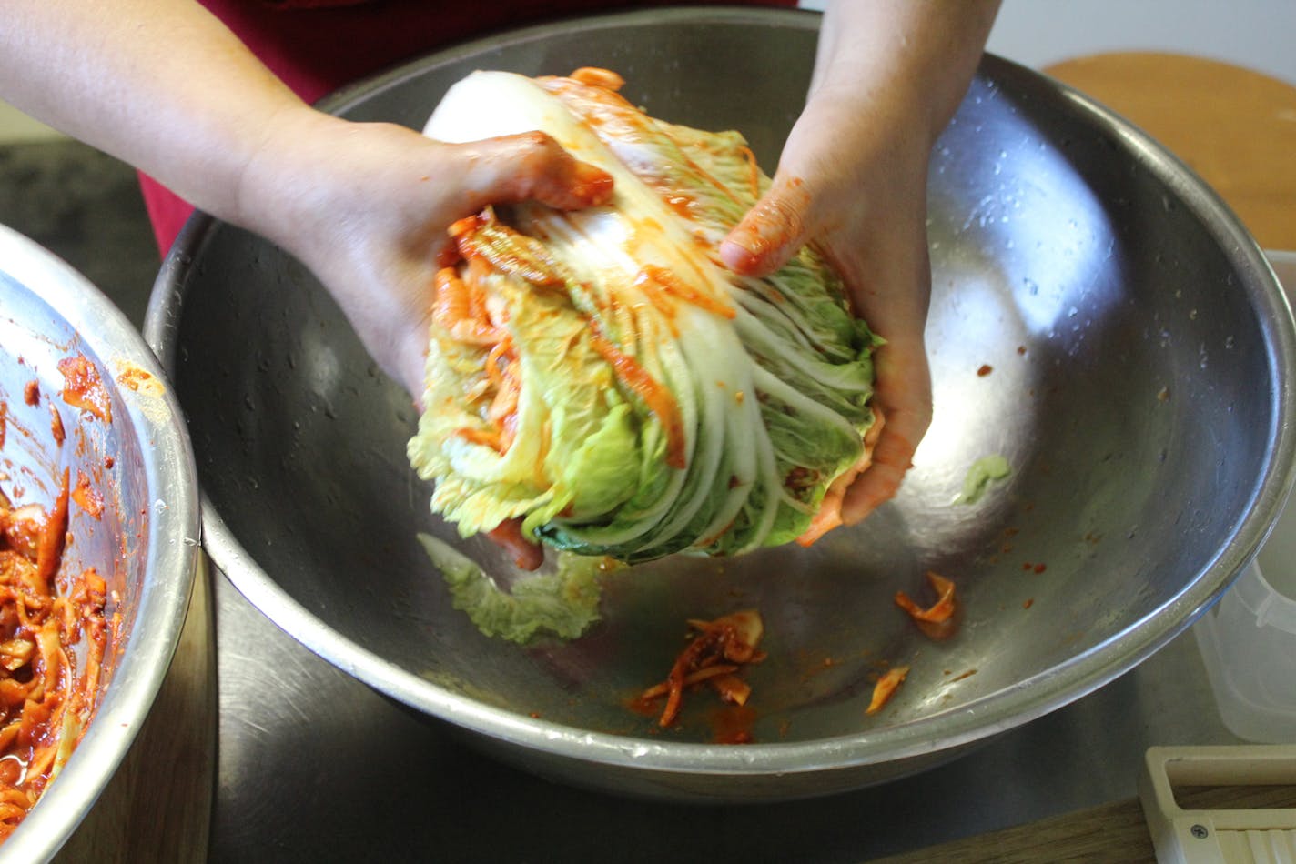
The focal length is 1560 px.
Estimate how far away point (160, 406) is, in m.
0.583
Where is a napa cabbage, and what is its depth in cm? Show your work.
Pixel: (634, 347)
Edge pixels: (463, 79), (758, 546)
Size in pixels = sqrt((758 - 463)^2 + (546 - 79)^2) = 552 px
Actual size: about 22.0 cm
Depth = focal length * actual size / size in pixels = 1560 * 22.0 / 552 = 62.2 cm
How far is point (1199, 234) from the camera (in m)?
0.715
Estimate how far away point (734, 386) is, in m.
0.622
